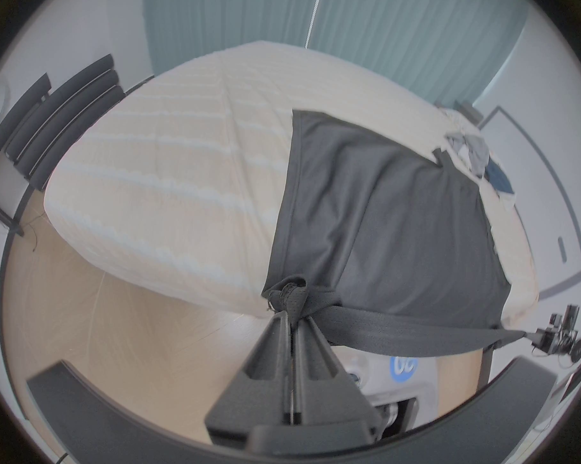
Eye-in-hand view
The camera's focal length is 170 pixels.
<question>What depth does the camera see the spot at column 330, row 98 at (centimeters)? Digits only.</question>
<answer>33.7</answer>
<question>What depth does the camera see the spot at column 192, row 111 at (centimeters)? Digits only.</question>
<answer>22.8</answer>
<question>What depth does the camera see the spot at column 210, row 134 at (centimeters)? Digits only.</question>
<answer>20.8</answer>
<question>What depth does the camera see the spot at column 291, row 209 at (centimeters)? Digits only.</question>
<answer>18.2</answer>
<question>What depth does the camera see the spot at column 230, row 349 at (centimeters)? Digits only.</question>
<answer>45.1</answer>
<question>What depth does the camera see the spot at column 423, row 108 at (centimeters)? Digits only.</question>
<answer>61.8</answer>
